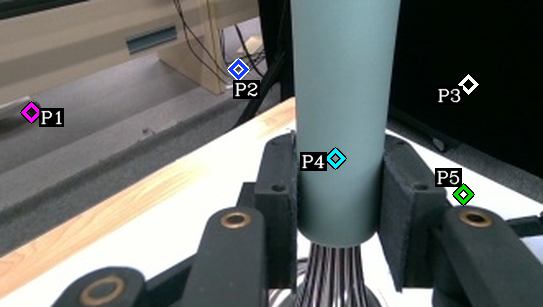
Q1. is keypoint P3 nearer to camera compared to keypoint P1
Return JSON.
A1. {"result": true}

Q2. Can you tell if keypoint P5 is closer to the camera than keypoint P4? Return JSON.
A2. {"result": false}

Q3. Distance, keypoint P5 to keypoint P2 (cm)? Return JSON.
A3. {"result_cm": 163.9}

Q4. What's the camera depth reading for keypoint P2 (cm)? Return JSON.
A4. {"result_cm": 195.8}

